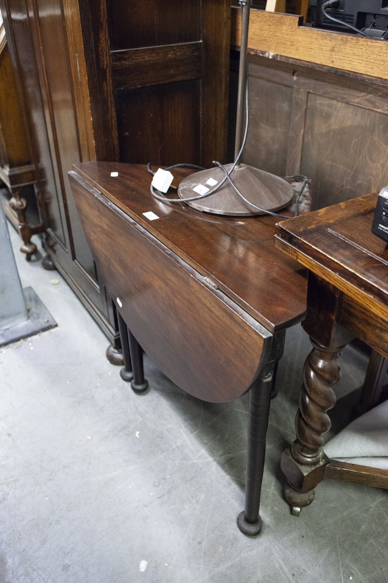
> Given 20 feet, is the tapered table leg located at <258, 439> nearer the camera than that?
Yes.
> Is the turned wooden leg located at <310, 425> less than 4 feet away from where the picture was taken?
No.
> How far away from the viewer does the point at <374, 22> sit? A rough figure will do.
Around 7 feet.
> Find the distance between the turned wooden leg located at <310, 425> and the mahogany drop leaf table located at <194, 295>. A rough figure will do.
Best guess: 2 feet.
